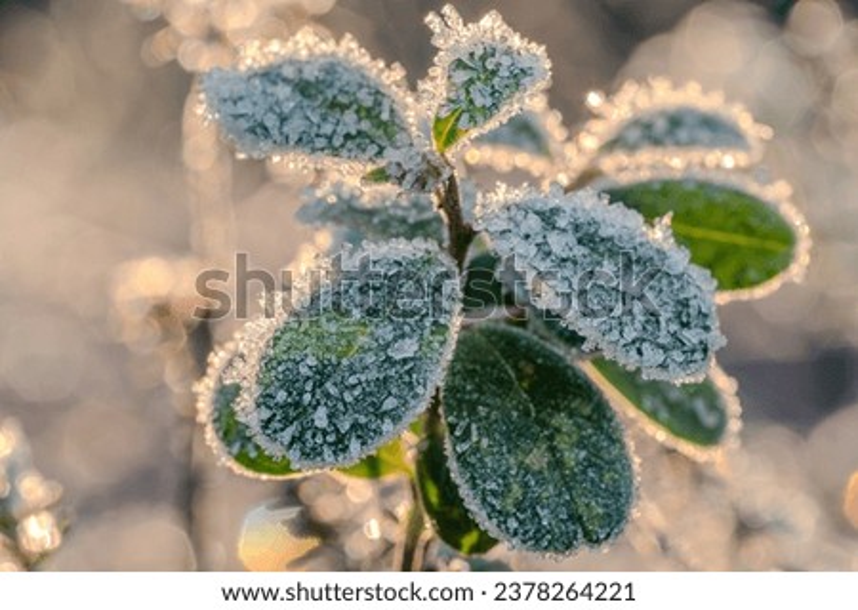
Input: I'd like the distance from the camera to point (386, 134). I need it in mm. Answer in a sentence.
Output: Point (386, 134) is at a depth of 131 millimetres.
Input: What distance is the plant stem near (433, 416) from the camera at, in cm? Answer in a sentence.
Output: The plant stem near (433, 416) sits 14.5 centimetres from the camera.
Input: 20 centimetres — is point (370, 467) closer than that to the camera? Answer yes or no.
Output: yes
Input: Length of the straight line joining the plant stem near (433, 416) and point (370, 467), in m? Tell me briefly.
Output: Straight-line distance, the plant stem near (433, 416) to point (370, 467): 0.008 metres.
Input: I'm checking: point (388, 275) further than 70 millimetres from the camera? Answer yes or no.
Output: yes
